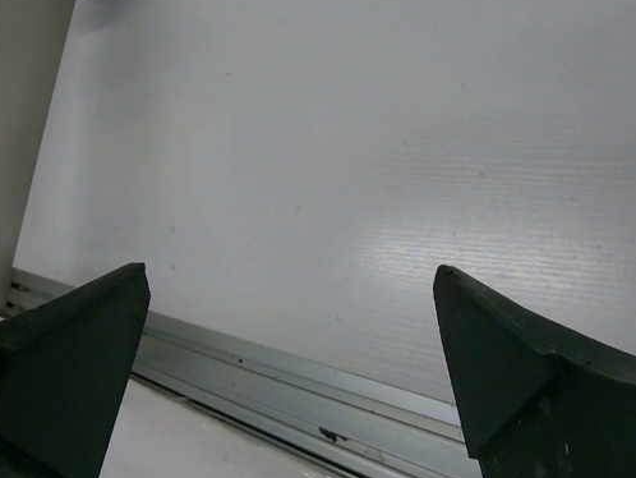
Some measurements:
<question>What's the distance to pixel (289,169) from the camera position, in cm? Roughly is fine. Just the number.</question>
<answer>40</answer>
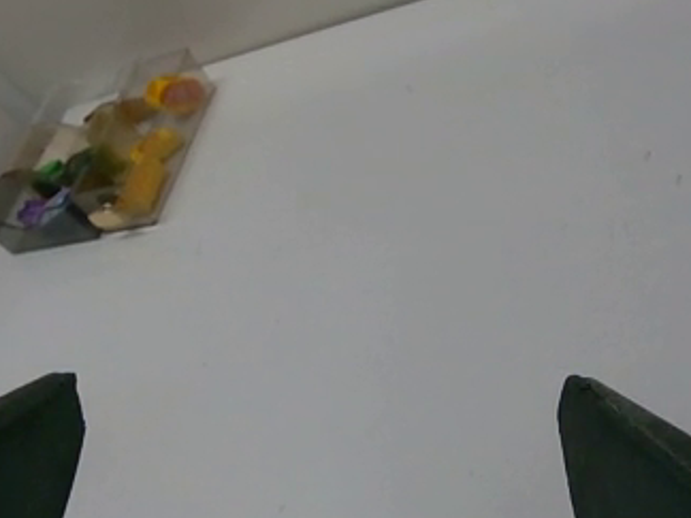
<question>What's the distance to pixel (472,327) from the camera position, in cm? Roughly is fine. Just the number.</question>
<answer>63</answer>
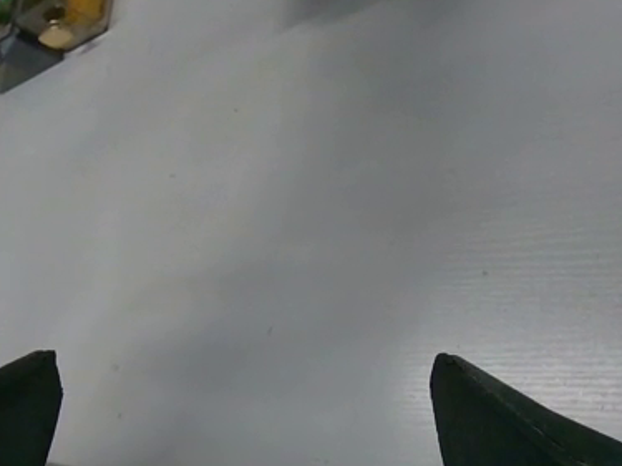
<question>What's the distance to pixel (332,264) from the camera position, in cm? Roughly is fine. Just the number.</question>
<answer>40</answer>
